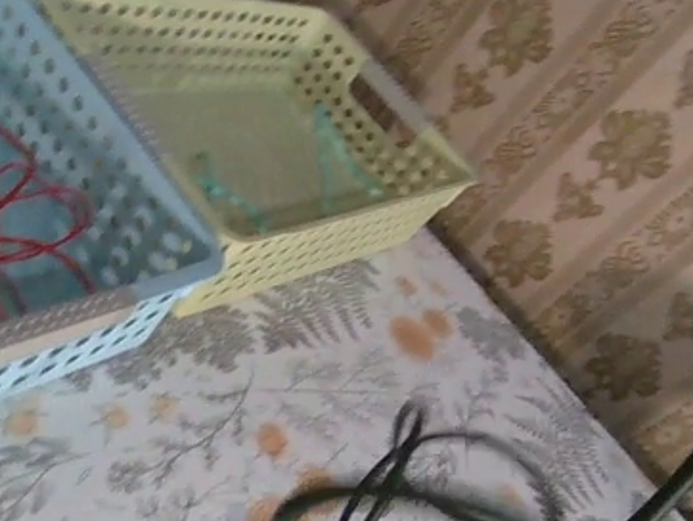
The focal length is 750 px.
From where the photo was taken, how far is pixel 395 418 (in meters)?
0.491

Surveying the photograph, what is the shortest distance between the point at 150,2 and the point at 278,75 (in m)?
0.181

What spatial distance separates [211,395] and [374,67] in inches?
13.54

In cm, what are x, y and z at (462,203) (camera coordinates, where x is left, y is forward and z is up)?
(-11.1, 73.9, 5.4)

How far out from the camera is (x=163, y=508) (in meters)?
0.351

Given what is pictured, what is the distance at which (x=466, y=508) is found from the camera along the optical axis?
473 millimetres

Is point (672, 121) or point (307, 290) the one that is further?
point (672, 121)

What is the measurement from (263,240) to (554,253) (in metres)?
0.379

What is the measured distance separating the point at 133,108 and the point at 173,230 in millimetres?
78

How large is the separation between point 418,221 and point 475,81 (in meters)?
0.178

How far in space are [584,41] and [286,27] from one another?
24.9 cm

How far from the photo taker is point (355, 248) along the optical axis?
0.550 metres

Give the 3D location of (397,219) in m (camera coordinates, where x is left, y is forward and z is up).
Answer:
(-0.036, 0.550, 0.029)

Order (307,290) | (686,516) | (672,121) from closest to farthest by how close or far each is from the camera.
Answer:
(307,290) → (672,121) → (686,516)

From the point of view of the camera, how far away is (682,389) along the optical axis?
2.171 ft

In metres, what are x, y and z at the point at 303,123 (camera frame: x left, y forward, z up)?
(0.039, 0.672, 0.121)

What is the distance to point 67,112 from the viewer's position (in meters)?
0.409

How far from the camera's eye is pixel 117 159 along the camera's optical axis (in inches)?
15.56

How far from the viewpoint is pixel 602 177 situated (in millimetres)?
661

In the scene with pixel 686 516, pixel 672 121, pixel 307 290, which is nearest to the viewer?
pixel 307 290

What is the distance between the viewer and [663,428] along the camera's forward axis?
0.677 metres

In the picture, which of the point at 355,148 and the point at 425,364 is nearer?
the point at 425,364

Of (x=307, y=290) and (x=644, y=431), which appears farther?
(x=644, y=431)
